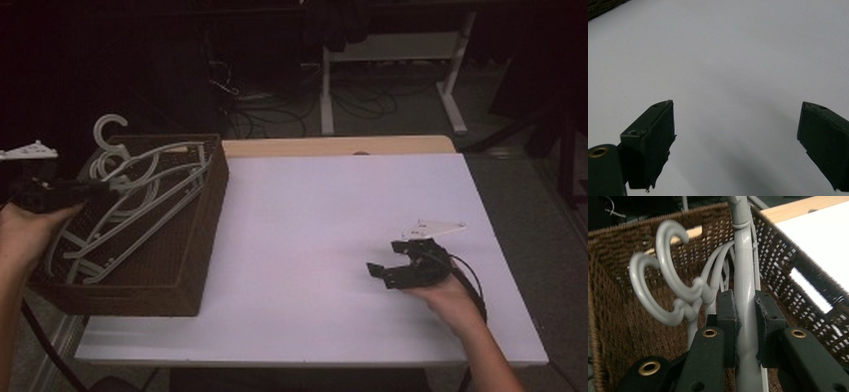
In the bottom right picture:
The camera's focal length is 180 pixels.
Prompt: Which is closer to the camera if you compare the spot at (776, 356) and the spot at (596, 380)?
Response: spot at (776, 356)

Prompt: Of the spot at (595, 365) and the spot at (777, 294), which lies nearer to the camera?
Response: spot at (595, 365)

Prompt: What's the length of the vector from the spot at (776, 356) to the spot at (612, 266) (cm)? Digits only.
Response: 29.2

